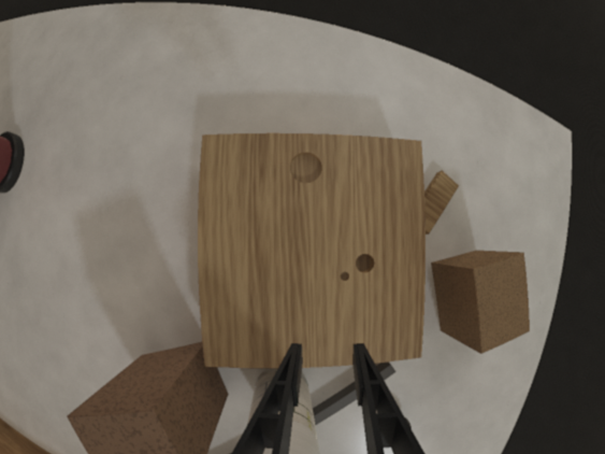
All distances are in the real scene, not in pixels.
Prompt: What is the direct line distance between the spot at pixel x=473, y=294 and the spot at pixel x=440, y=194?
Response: About 0.123 m.

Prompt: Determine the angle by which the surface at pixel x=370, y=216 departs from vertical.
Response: About 90 degrees.

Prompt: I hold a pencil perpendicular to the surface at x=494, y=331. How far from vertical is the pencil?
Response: About 0 degrees.

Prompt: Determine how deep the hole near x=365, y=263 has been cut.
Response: About 0.012 m.

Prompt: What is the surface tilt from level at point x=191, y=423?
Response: About 90 degrees.

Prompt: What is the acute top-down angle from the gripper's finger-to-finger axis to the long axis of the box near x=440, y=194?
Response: About 53 degrees.

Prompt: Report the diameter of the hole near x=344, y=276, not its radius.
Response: About 0.008 m.

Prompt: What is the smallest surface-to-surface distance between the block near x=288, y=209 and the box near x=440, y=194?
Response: About 0.005 m.

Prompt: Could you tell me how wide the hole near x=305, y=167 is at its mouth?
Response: About 0.028 m.

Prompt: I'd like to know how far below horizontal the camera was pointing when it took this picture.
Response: About 86 degrees.

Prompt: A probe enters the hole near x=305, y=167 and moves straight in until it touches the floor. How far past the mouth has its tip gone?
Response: About 0.007 m.

